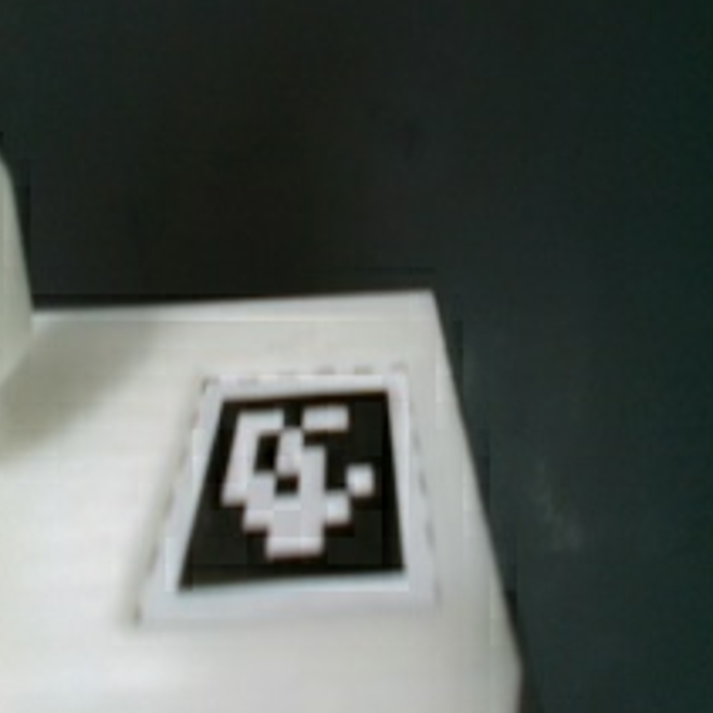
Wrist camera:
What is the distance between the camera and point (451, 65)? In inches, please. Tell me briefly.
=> The estimated depth of point (451, 65) from the camera is 5.0 inches.
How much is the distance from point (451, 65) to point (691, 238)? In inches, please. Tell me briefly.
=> Going straight from point (451, 65) to point (691, 238) covers 2.8 inches.
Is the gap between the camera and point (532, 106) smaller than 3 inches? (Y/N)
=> N.
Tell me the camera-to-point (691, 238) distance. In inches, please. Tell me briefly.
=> Point (691, 238) lies at roughly 5.5 inches from the camera.
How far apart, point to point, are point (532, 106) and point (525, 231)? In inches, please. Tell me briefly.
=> A string stretched from point (532, 106) to point (525, 231) would measure 0.7 inches.
